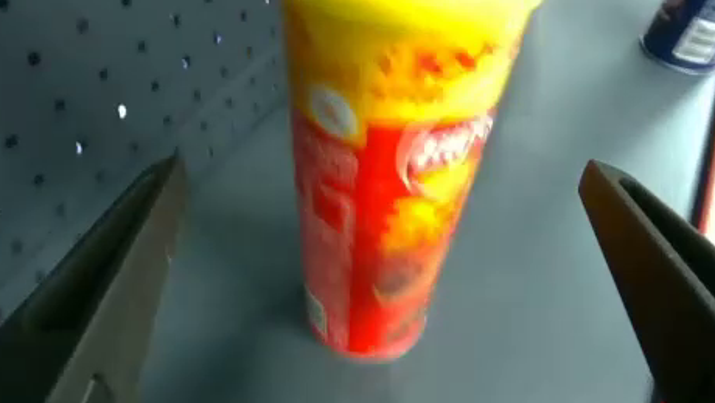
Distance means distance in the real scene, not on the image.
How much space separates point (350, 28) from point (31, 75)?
0.548ft

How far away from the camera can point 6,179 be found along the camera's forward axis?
0.225m

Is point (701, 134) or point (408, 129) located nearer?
point (408, 129)

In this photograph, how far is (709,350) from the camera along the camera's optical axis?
84 mm

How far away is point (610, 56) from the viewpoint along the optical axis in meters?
0.438

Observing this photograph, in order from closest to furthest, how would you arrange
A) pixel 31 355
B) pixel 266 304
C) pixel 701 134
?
1. pixel 31 355
2. pixel 266 304
3. pixel 701 134

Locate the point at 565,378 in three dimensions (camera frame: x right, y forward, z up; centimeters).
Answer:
(10.7, 26.6, -9.2)

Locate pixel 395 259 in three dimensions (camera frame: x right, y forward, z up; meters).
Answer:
(0.014, 0.198, -0.022)

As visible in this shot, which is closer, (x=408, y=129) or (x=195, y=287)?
(x=408, y=129)

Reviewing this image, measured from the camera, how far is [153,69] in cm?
27.3

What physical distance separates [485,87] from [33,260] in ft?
0.783

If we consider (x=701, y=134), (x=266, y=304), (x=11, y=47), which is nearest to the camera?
(x=11, y=47)

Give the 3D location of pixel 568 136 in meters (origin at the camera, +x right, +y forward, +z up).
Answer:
(0.154, 0.377, 0.048)

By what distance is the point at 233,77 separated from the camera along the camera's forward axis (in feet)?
1.111

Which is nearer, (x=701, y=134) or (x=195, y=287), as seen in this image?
(x=195, y=287)

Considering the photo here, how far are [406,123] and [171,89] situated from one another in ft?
0.643

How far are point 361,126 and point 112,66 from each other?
0.546ft

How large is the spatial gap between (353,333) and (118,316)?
17.4 centimetres

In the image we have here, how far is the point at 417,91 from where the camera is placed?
0.438 ft

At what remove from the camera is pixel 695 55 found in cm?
41.9

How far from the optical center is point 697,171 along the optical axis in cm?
35.5

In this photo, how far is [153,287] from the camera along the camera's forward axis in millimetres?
105

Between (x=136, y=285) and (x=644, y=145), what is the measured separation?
0.374m
